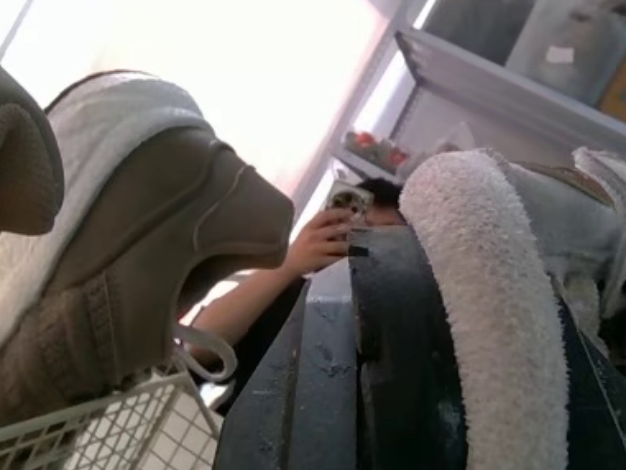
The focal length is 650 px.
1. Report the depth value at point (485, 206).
68 millimeters
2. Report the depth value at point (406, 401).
62 millimeters
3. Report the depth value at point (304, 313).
77 millimeters
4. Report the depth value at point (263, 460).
62 millimeters
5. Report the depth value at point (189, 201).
269 millimeters
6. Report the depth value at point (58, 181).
136 millimeters
